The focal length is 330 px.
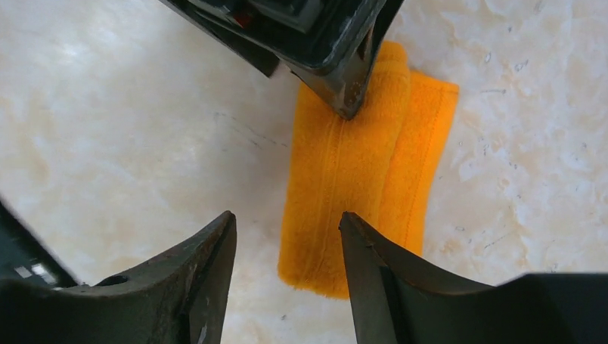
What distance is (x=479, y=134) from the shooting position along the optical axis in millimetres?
219

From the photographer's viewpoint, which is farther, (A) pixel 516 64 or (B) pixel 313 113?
(A) pixel 516 64

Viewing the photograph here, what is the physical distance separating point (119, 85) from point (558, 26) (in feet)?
0.911

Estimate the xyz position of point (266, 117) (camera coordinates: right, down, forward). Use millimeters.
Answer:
(-22, -33, 195)

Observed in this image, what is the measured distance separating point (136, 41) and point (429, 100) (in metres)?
0.170

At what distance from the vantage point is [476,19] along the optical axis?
0.206 m

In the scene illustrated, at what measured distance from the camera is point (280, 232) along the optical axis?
209 mm

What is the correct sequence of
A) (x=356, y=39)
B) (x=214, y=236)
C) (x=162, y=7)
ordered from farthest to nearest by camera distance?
(x=162, y=7)
(x=214, y=236)
(x=356, y=39)

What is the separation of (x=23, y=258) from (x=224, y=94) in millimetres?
151

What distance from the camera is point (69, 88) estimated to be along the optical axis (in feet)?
0.577

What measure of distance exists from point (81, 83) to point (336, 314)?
0.212m

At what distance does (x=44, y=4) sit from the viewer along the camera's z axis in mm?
168

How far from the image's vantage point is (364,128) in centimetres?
17.8

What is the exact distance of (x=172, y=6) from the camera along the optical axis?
13.2 cm

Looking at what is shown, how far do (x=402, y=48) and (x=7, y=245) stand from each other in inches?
9.92

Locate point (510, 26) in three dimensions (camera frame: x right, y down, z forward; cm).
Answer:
(13.3, -9.4, 21.0)

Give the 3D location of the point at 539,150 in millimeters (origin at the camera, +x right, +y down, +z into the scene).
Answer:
(165, -15, 229)

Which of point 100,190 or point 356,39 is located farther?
point 100,190

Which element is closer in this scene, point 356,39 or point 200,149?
point 356,39

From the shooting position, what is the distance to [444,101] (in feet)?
0.645

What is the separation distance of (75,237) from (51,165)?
44 mm

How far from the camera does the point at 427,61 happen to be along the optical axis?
0.673ft

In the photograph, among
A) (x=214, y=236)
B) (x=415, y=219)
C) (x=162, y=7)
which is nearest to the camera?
(x=214, y=236)
